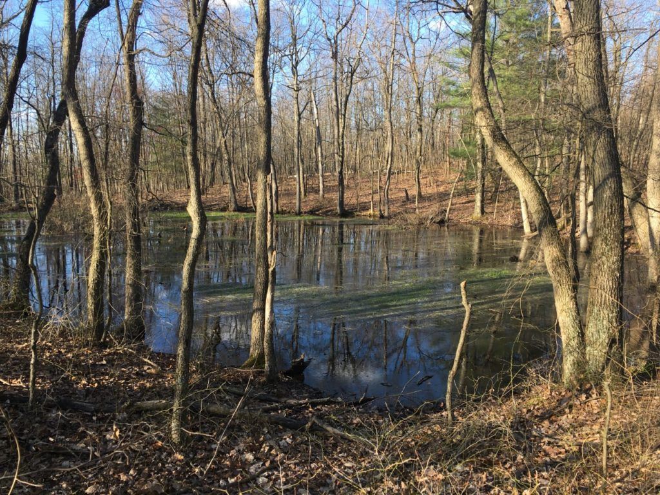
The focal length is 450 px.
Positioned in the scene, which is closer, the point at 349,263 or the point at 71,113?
the point at 71,113

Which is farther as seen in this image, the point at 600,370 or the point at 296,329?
the point at 296,329

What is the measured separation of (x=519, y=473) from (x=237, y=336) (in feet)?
20.3

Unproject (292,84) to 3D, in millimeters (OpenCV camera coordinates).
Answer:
(-2415, -10646, 29547)

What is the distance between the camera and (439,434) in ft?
16.0

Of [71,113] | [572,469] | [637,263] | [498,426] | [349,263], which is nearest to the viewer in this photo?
[572,469]

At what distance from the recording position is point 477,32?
22.0ft

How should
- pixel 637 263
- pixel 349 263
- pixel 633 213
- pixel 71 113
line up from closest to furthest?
1. pixel 71 113
2. pixel 633 213
3. pixel 637 263
4. pixel 349 263

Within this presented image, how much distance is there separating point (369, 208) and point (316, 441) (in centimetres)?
2939

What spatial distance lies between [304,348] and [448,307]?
405 centimetres

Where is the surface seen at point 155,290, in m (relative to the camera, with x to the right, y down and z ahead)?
(-4.75, 1.16, 12.32)

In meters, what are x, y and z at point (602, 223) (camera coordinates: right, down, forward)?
(3.55, -0.32, 5.91)

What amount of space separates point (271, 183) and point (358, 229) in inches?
742

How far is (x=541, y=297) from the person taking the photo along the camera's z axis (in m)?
11.7

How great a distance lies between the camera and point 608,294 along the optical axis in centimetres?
584

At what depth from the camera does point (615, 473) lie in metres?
4.03

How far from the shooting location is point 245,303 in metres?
11.2

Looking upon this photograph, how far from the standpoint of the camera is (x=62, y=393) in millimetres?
5504

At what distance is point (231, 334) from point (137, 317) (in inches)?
72.1

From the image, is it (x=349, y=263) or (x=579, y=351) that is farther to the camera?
(x=349, y=263)

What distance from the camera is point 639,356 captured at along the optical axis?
20.6 ft

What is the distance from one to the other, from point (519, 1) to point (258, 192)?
18602 millimetres

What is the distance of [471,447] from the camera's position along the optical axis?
461cm
